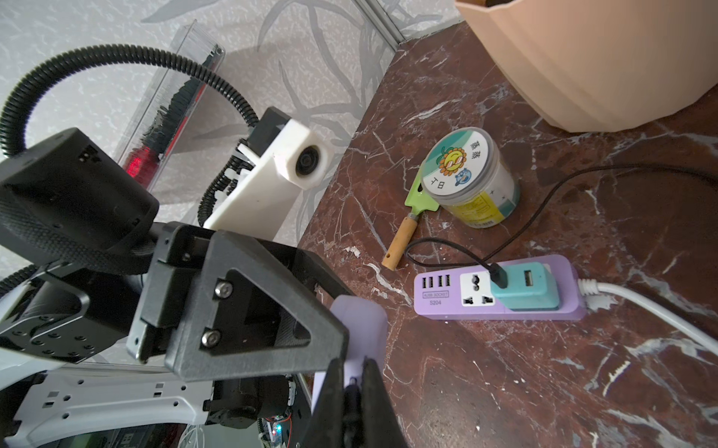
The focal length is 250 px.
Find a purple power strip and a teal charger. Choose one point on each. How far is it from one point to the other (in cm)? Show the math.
Purple power strip: pixel (447, 299), depth: about 28.9 cm
Teal charger: pixel (529, 293), depth: about 19.6 cm
Offset across the image: about 4.1 cm
Depth offset = 28.9 - 19.6 = 9.3 cm
Total distance = sqrt(offset across the image^2 + depth offset^2) = sqrt(4.1^2 + 9.3^2) = 10.2 cm
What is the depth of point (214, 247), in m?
0.120
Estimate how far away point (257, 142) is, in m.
0.161
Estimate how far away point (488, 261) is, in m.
0.300
